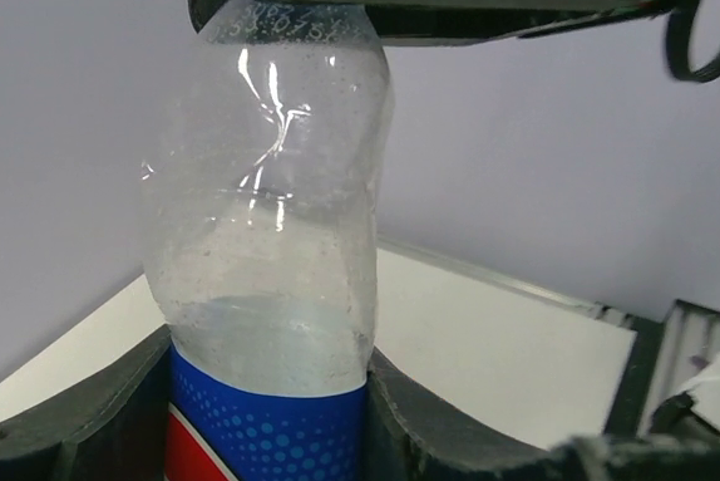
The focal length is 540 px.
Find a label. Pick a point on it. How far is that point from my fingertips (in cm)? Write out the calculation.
Where the fingertips would meet: pixel (263, 335), depth ≈ 14.9 cm
Label: pixel (260, 448), depth ≈ 9.4 cm
Ahead = object depth - fingertip depth = 9.4 - 14.9 = -5.5 cm
Right of the fingertips ≈ 0.1 cm
Down from the fingertips ≈ 1.3 cm
Straight-line distance = √(ahead² + right² + down²) = √((-5.5)² + 0.1² + 1.3²) = 5.7 cm
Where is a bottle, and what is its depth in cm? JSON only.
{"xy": [260, 176], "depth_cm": 9.0}
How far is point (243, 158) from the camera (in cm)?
9.0
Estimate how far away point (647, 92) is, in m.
0.620
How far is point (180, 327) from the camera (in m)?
0.096
